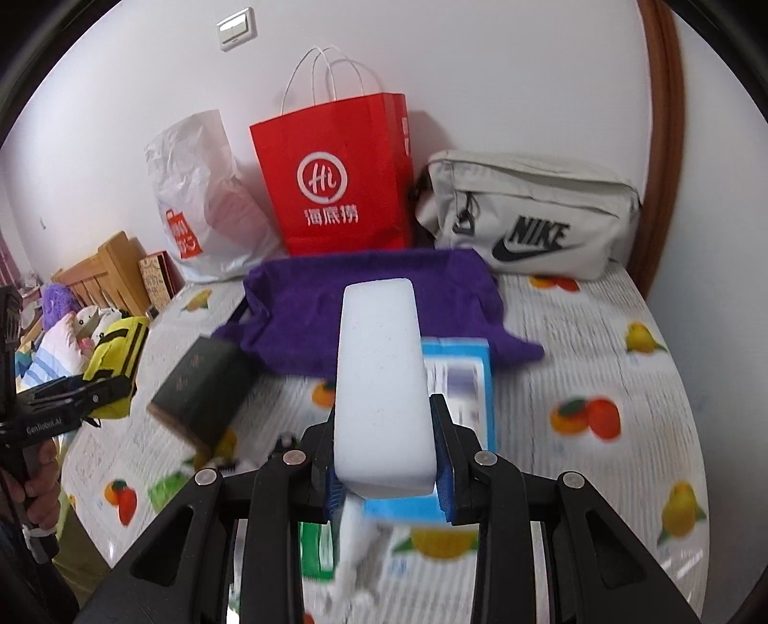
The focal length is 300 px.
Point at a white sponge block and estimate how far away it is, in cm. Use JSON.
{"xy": [382, 430], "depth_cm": 8.6}
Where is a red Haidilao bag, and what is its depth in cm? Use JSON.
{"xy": [337, 170], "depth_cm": 39.0}
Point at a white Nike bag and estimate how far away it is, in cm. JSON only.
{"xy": [537, 215], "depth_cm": 35.7}
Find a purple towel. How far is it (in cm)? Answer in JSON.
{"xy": [294, 297], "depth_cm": 43.9}
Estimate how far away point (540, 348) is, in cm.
27.4
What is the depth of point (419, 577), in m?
0.164
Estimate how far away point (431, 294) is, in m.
0.402
